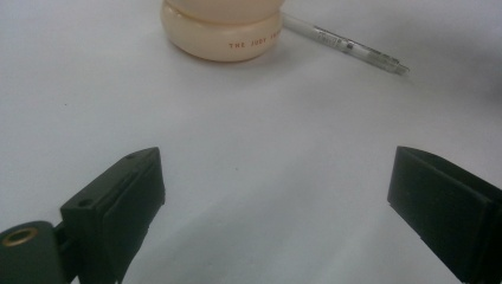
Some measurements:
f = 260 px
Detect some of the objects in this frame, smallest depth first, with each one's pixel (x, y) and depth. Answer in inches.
1. cream round container: [217, 42], 7.5 in
2. clear plastic pen: [390, 64], 9.1 in

